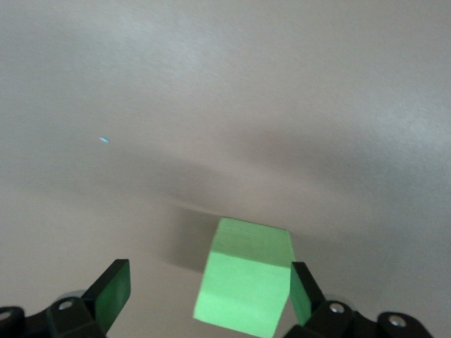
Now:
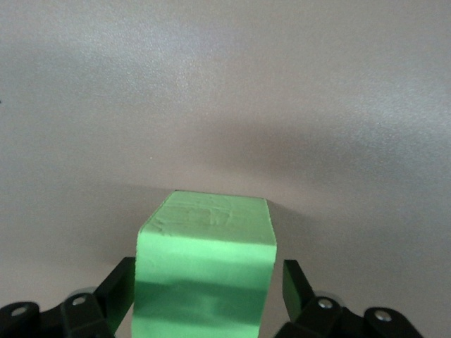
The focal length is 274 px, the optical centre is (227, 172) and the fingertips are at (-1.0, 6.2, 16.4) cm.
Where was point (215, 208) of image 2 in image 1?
[254, 235]
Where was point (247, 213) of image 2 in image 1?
[275, 241]
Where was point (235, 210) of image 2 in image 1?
[267, 238]
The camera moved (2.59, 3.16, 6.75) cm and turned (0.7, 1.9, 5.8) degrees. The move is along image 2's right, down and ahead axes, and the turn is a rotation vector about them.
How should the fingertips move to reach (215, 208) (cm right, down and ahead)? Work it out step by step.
Match in image 1: (254, 235)
Lens distortion: small
Without the rotation = (254, 235) rotated by (-0.7, -1.9, -5.8) degrees = (251, 236)
Shift in x = 251 - 215 = 36 px
Pixels from centre = 251 - 227 = 24 px
Depth = (focal length × move right - pixels from centre × move ahead) / shift = (274 × 2.59 - 24 × 6.75) / 36 = (709.66 - 162) / 36 = 547.66 / 36 = 15.2 cm
Right of the camera = (x - centre x) × depth / focal length = (215 - 227) × 15.2 / 274 = -0.7 cm
Down from the camera = (y - centre y) × depth / focal length = (208 - 172) × 15.2 / 274 = 2.0 cm
Offset = (right, down, depth) - fingertips = (-0.7, 2.0, 15.2) - (-1.0, 6.2, 16.4) = (0.3, -4.2, -1.2) cm
If I closed now, would that point be between the fingertips? no
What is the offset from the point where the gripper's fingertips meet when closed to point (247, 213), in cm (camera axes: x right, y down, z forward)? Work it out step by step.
Match in image 1: (275, 241)
Lens distortion: small
Without the rotation = (275, 241) rotated by (-0.7, -1.9, -5.8) degrees = (273, 239)
Shift in x = 273 - 247 = 26 px
Pixels from centre = 273 - 227 = 46 px
Depth = (focal length × move right - pixels from centre × move ahead) / shift = (274 × 2.59 - 46 × 6.75) / 26 = (709.66 - 310.5) / 26 = 399.16 / 26 = 15.4 cm
Right of the camera = (x - centre x) × depth / focal length = (247 - 227) × 15.4 / 274 = 1.1 cm
Down from the camera = (y - centre y) × depth / focal length = (213 - 172) × 15.4 / 274 = 2.3 cm
Offset = (right, down, depth) - fingertips = (1.1, 2.3, 15.4) - (-1.0, 6.2, 16.4) = (2.1, -3.9, -1.0) cm
If I closed now, would that point be between the fingertips? no
